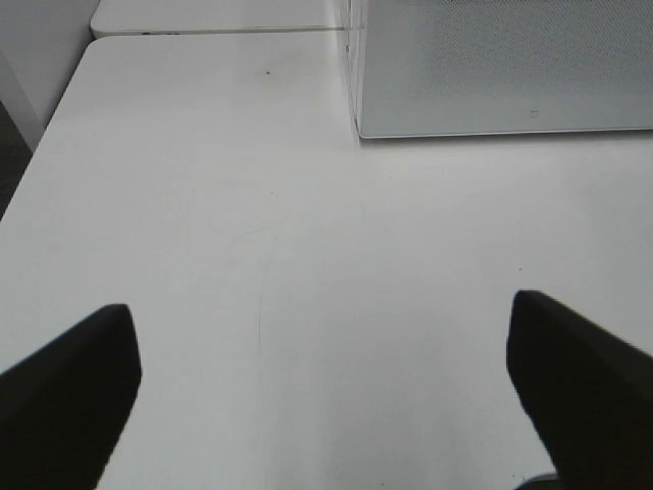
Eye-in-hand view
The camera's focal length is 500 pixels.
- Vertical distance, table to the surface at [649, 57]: 10 cm
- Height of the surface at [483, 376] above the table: 0 cm
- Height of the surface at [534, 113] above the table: 4 cm
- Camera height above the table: 36 cm
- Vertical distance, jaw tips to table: 24 cm
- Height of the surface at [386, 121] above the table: 3 cm
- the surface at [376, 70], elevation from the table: 9 cm
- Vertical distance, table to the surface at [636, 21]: 13 cm
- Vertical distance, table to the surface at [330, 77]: 0 cm
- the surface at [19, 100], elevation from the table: 3 cm
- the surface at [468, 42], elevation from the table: 12 cm
